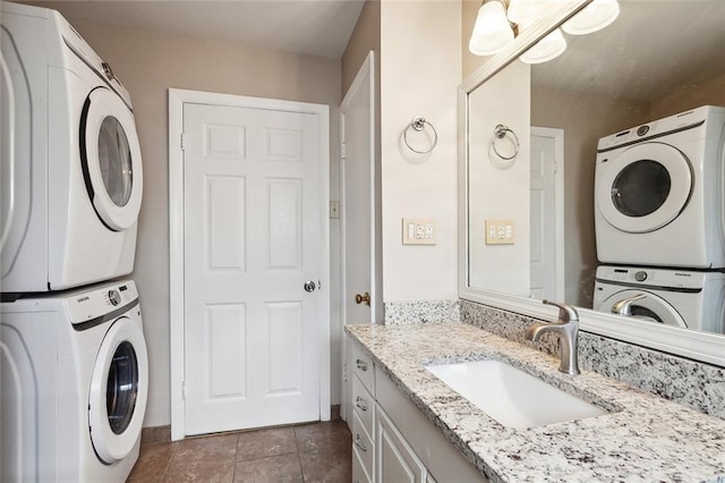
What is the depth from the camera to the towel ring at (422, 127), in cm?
153.6
